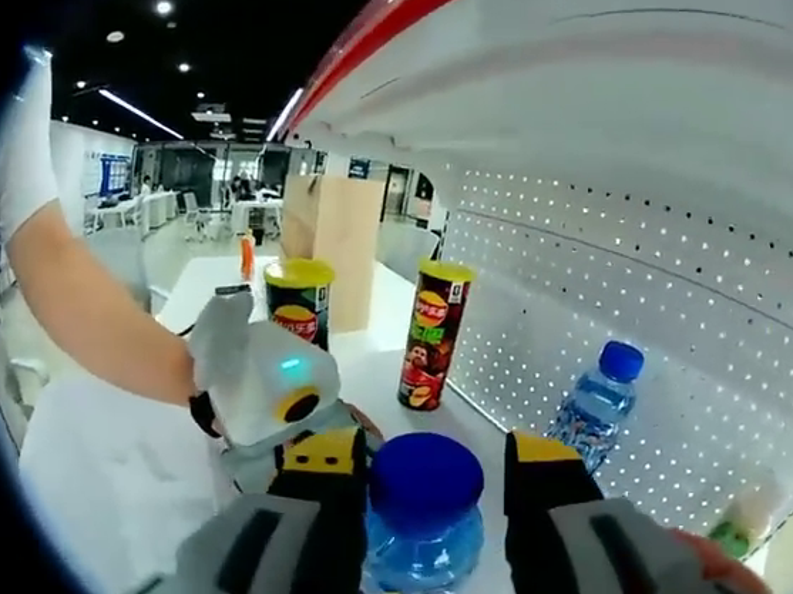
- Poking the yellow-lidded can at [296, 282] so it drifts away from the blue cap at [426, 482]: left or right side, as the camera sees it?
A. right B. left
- A.
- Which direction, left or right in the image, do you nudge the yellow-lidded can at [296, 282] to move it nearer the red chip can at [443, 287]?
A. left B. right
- B.
